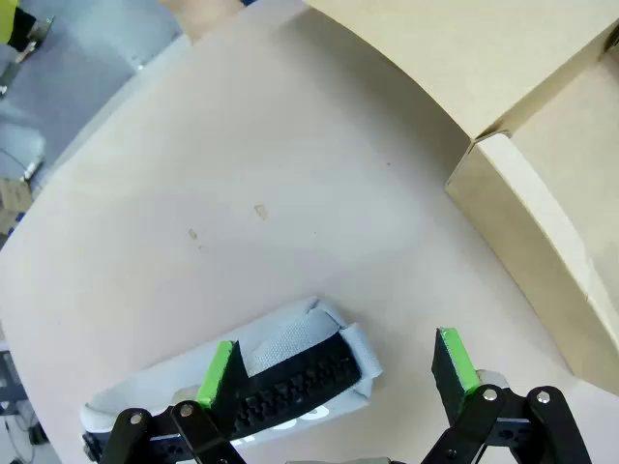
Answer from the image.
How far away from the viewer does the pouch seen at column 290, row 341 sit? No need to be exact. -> approximately 17 cm
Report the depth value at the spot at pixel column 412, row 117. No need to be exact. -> approximately 25 cm
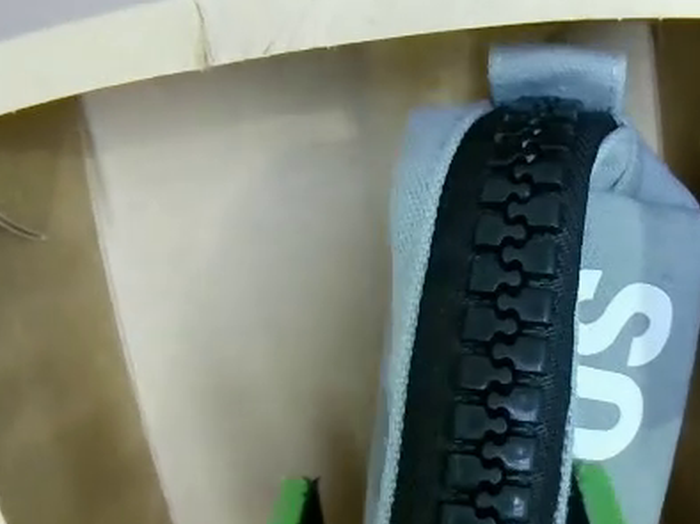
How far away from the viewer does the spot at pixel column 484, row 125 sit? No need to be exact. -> approximately 11 cm
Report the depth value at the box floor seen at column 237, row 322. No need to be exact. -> approximately 21 cm
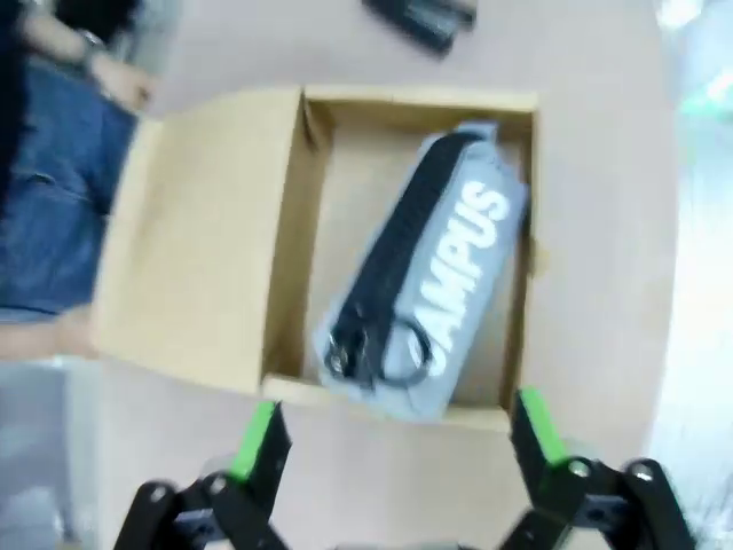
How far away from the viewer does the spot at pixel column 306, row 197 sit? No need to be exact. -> approximately 35 cm
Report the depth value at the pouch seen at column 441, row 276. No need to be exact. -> approximately 25 cm
